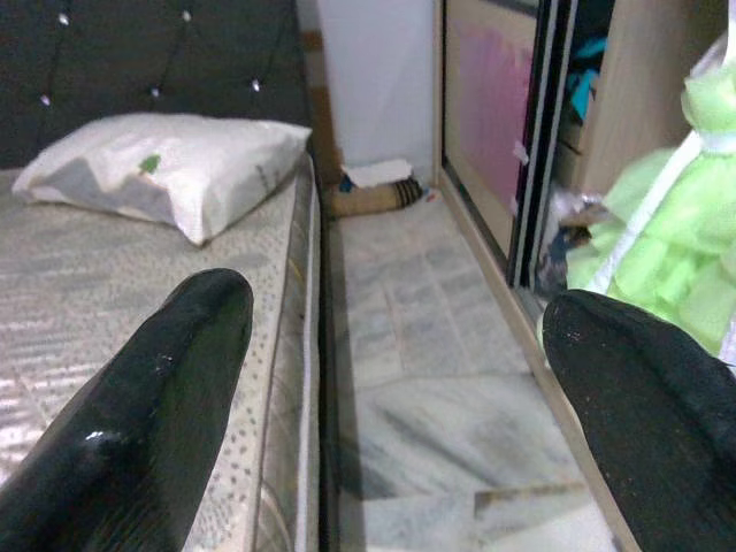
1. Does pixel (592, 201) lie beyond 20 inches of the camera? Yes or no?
Yes.
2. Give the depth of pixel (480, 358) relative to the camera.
It's about 110.8 centimetres away.
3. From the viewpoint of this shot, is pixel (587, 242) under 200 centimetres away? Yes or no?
Yes.
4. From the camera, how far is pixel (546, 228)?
Maybe 105.3 centimetres.
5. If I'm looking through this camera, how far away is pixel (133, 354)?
That's 6.7 centimetres.
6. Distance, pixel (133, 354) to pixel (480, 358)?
It comes to 109.7 centimetres.
